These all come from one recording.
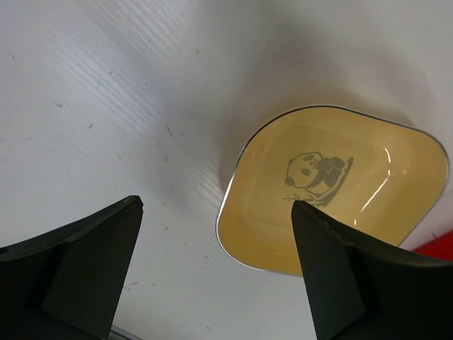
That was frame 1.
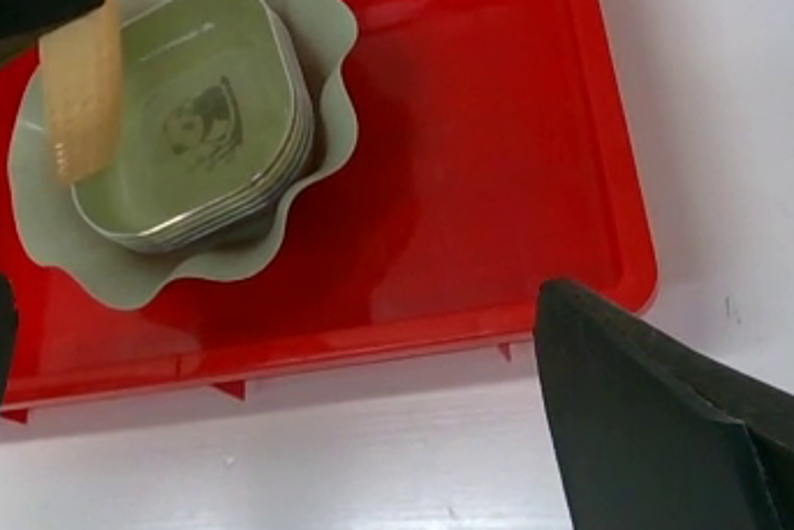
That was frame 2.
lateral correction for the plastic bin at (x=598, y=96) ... right
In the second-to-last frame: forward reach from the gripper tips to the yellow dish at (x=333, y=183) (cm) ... 5.3
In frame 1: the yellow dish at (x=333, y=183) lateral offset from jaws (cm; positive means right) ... 9.1
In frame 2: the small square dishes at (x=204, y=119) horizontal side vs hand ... left
